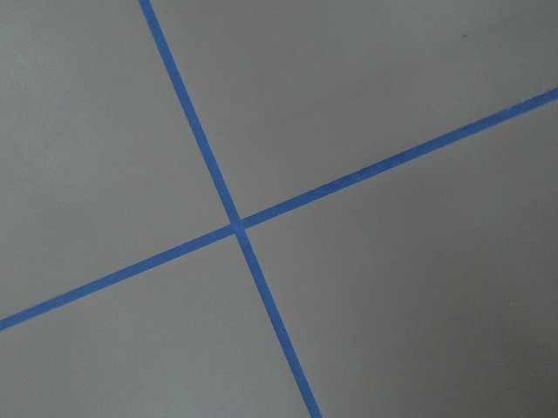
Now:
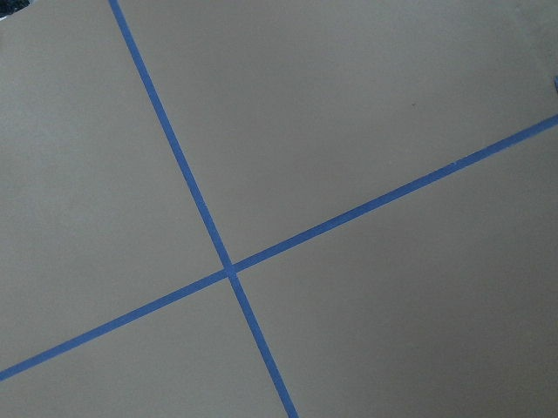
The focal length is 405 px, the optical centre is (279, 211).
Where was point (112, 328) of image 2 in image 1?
[102, 286]
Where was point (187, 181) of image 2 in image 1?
[190, 119]
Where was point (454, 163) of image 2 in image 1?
[509, 109]
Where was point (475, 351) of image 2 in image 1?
[513, 325]
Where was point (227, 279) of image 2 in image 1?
[234, 235]
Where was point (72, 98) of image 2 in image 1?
[51, 13]
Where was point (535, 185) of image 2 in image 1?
out of view
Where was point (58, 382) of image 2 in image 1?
[42, 343]
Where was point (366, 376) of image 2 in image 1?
[389, 349]
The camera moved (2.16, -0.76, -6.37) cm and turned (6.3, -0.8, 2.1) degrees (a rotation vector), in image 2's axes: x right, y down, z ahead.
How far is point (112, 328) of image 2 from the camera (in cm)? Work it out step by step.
Match in image 1: (102, 286)
Lens distortion: small
Without the rotation = (102, 286) rotated by (-6.3, 0.8, -2.1) degrees = (108, 339)
Parallax in y = 339 − 328 = 11 px
Pixels from centre = 339 − 211 = 128 px
Depth = (focal length × move down − pixels from centre × move ahead) ÷ parallax = (405 × (-0.76) − 128 × (-6.37)) ÷ 11 = (-307.8 − (-815.36)) ÷ 11 = 507.56 ÷ 11 = 46.1 cm
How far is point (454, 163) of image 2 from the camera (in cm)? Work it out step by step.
Match in image 1: (509, 109)
Lens distortion: small
Without the rotation = (509, 109) rotated by (-6.3, 0.8, -2.1) degrees = (508, 146)
Parallax in x = 508 − 454 = 54 px
Pixels from centre = 508 − 279 = 229 px
Depth = (focal length × move right − pixels from centre × move ahead) ÷ parallax = (405 × 2.16 − 229 × (-6.37)) ÷ 54 = (874.8 − (-1458.73)) ÷ 54 = 2333.53 ÷ 54 = 43.2 cm
